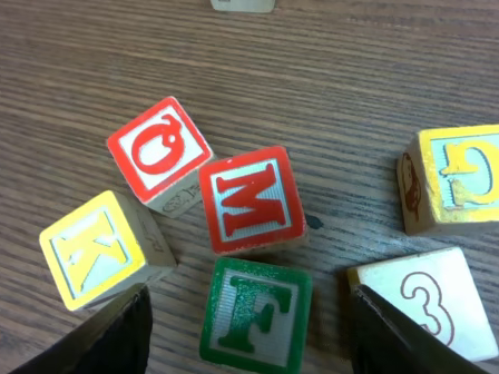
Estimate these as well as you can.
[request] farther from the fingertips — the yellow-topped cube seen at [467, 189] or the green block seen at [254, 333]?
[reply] the yellow-topped cube
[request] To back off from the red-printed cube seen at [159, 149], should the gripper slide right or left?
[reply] right
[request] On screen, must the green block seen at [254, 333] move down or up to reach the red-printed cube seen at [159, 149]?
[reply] up
